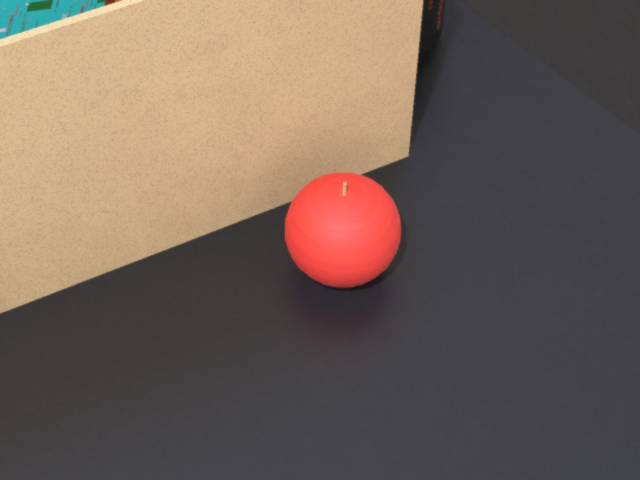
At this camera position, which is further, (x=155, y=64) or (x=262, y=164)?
(x=262, y=164)

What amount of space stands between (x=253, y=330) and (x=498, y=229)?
19.2 centimetres

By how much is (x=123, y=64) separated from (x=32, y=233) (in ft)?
0.45

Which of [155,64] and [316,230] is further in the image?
[316,230]

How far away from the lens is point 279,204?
3.153 feet

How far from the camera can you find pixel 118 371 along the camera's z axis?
2.852 ft

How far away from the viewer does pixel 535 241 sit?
37.19 inches

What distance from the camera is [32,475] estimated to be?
82.0 cm

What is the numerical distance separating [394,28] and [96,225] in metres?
0.23

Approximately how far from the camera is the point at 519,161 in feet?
3.26

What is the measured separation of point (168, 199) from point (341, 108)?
0.13 meters

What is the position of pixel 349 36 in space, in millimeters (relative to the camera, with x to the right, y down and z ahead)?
(19, -131, 872)

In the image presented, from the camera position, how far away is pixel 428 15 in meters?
1.03

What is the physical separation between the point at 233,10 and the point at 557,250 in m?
0.29

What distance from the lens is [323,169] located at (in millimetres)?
957

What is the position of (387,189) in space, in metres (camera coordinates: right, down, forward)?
(0.049, -0.036, 0.974)

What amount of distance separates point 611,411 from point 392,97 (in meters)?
0.26

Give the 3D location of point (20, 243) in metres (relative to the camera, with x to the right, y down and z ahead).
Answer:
(-0.190, 0.002, 0.859)

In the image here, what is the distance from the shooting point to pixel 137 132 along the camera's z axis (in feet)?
2.76

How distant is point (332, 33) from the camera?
2.830 ft
